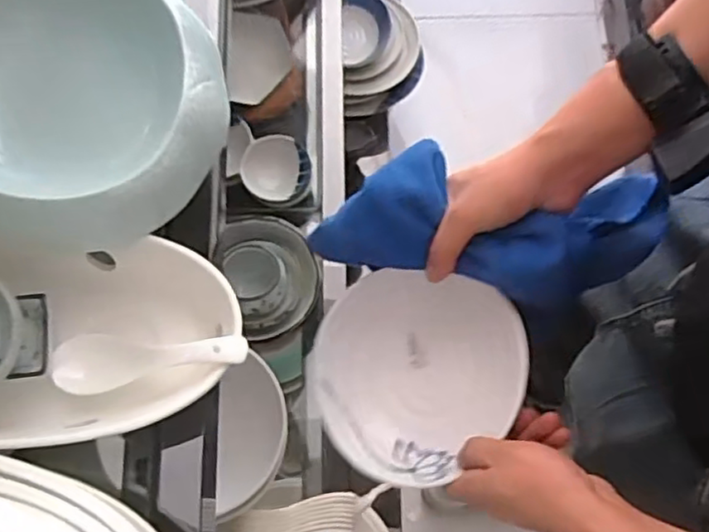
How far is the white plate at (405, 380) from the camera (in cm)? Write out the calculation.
Edge pixels: (307, 378), (528, 378)
Real size across the line of sight ≈ 18.6 cm
Size in pixels = 528 − 307 = 221 px
Focal length ≈ 660 px
Depth = focal length × real size / size in pixels = 660 × 18.6 / 221 = 55.5 cm
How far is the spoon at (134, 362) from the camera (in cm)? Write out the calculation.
Edge pixels: (51, 359), (245, 359)
Real size across the line of sight ≈ 12.3 cm
Size in pixels = 245 − 51 = 194 px
Depth = focal length × real size / size in pixels = 660 × 12.3 / 194 = 41.8 cm
